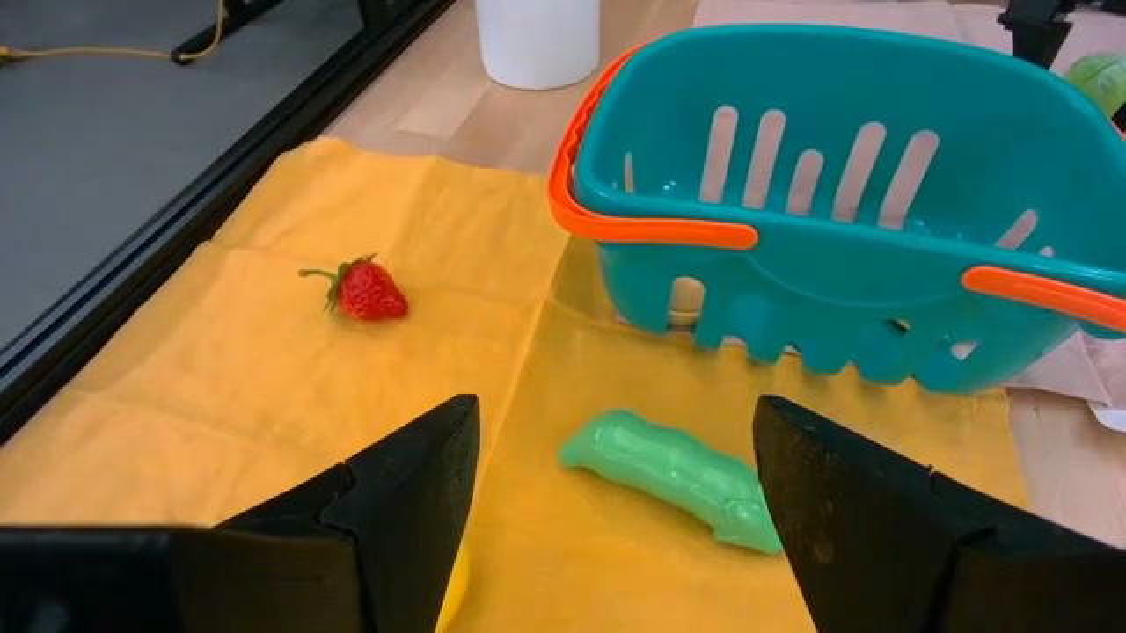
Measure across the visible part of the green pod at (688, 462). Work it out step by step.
Real span ≈ 2.7 cm
Edge pixels: (669, 503), (699, 440)
Apparent span = √((699 - 669)² + (503 - 440)²) = 70 px
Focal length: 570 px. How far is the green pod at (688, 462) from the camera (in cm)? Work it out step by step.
Distance = focal length × real span / apparent span = 570 × 2.7 / 70 = 22.0 cm
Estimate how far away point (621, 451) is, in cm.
22.0
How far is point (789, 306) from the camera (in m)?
0.218
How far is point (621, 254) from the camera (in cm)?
22.4
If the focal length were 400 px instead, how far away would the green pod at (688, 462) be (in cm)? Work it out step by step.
Distance = focal length × real span / apparent span = 400 × 2.7 / 70 = 15.4 cm
